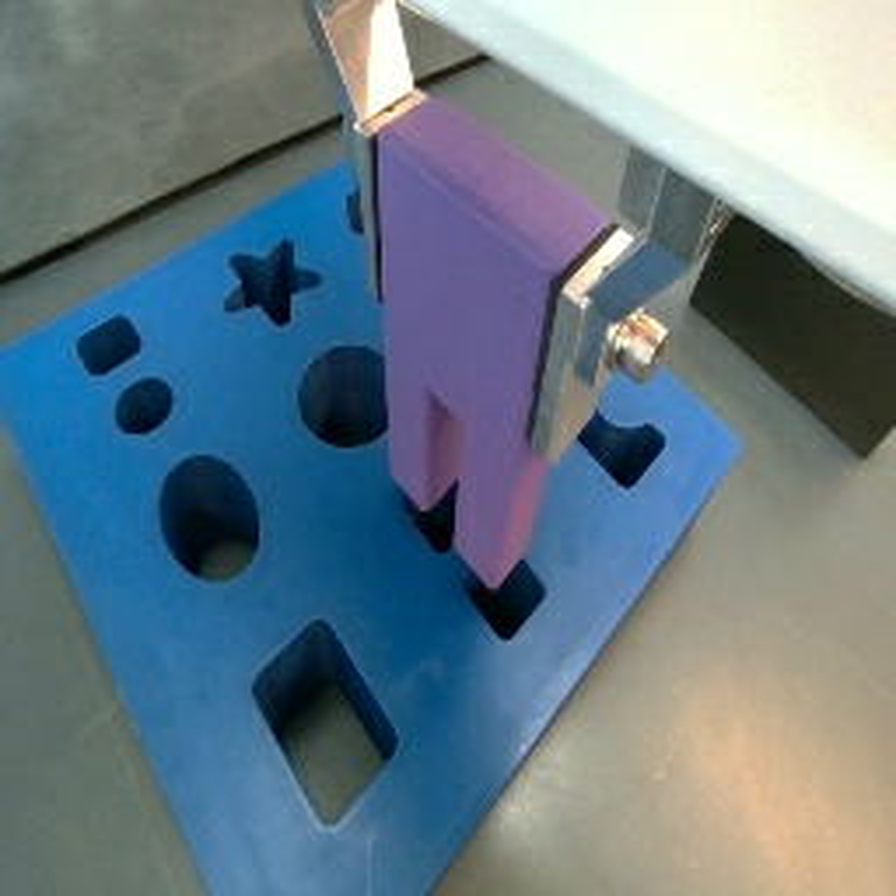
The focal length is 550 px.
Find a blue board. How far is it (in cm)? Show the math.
Position in the image: (180, 414)
Endpoints: (28, 341), (554, 712)
Apparent size = √((554 − 28)² + (712 − 341)²) = 644 px
True size ≈ 23.9 cm
Distance = focal length × true size ÷ apparent size = 550 × 23.9 ÷ 644 = 20.4 cm
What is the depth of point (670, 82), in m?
0.070
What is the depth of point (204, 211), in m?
0.354
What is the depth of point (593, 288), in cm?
10.9
